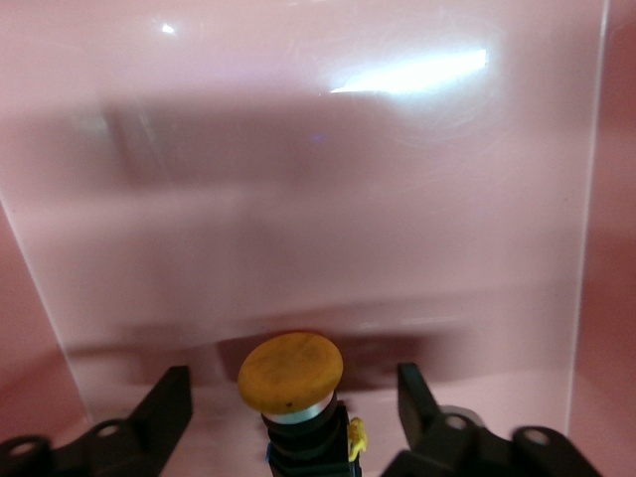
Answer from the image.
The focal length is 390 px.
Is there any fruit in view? No, there isn't any fruit in view.
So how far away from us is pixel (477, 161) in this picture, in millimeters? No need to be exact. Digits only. 133
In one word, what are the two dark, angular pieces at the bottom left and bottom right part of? Gripper
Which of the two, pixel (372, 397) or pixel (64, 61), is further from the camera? pixel (372, 397)
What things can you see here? A shiny pink bin, black gripper fingers, and a round orange-yellow pad on a black stem.
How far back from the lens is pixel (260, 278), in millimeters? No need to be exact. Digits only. 151
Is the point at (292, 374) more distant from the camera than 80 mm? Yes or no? yes
